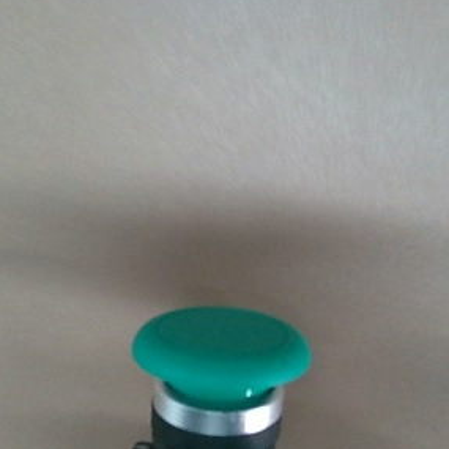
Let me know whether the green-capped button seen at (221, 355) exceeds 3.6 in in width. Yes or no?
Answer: no
